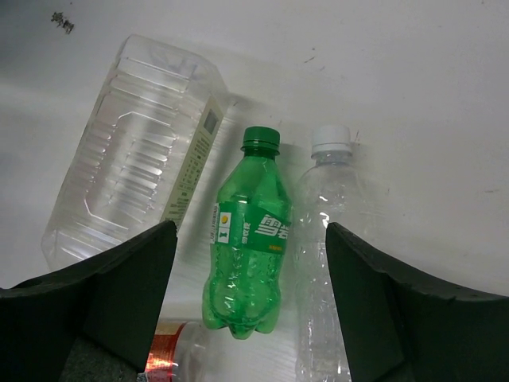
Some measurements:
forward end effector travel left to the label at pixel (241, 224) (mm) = 43
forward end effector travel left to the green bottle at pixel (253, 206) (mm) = 54
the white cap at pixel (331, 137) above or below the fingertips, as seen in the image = above
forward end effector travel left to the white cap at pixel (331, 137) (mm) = 104
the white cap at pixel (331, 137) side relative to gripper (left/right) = right
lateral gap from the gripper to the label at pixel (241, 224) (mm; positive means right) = -9
